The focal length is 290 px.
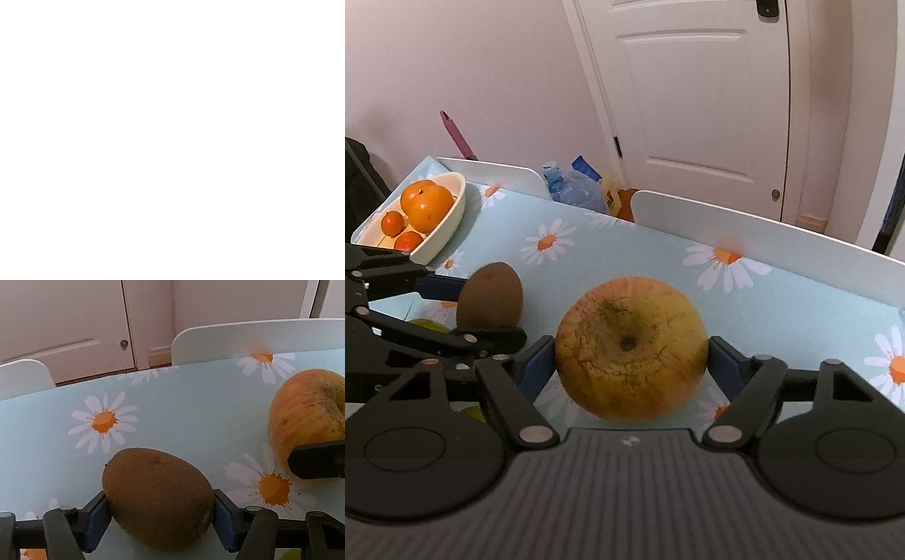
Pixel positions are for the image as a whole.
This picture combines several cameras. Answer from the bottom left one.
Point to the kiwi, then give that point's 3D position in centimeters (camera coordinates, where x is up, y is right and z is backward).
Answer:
(159,498), at (-3.5, -0.6, -12.7)

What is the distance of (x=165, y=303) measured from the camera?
44.43 inches

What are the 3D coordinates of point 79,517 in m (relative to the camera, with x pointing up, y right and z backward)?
(-0.039, -0.037, -0.107)

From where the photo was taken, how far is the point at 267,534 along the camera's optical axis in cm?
8.3

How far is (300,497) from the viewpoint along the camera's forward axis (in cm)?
17.3

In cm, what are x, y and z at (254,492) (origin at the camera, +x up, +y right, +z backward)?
(-4.6, 5.4, -17.8)

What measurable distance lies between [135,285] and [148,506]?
42.18 inches

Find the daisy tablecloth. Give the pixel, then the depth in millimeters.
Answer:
[184,411], 218 millimeters

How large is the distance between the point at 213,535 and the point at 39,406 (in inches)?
6.70

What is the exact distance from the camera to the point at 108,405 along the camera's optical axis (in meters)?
0.223

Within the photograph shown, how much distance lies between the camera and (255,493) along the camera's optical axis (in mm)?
177

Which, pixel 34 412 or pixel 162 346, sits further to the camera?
pixel 162 346

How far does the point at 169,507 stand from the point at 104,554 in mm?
62

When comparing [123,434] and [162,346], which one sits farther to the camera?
[162,346]

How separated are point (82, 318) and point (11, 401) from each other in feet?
3.189

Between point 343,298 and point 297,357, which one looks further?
point 343,298

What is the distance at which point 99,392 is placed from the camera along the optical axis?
0.758ft

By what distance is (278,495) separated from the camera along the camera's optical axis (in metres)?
0.175

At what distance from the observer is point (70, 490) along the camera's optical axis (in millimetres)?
180
